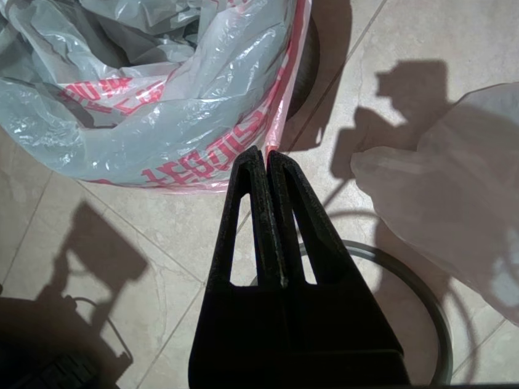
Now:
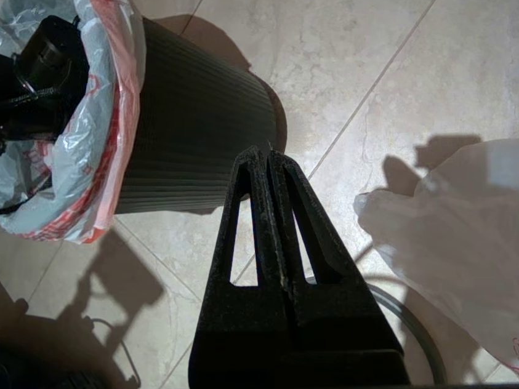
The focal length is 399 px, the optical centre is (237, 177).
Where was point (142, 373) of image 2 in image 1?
[133, 349]
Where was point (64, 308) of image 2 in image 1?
[43, 288]
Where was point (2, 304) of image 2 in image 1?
out of view
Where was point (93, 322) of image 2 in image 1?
[76, 301]
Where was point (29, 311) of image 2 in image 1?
[5, 293]
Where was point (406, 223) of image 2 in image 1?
[411, 183]
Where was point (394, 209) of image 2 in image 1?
[395, 167]
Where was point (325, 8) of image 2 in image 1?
out of view
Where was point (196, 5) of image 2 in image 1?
out of view
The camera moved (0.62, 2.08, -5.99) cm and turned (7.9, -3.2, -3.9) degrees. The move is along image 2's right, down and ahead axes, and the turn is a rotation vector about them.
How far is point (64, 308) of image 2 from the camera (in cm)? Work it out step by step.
In image 1: (43, 288)
Lens distortion: small
With the camera's turn undone = (43, 288) rotated by (-7.9, 3.2, 3.9) degrees = (53, 333)
Shift in y = 333 - 308 = 25 px
Pixels from centre = 333 - 177 = 156 px
Depth = (focal length * move down - pixels from centre * move ahead) / shift = (399 * 2.08 - 156 * (-5.99)) / 25 = (829.92 - (-934.44)) / 25 = 1764.36 / 25 = 70.6 cm
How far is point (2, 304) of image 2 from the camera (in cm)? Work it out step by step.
In image 1: out of view, so can't triangulate
Depth by eye ≈ 77.7 cm
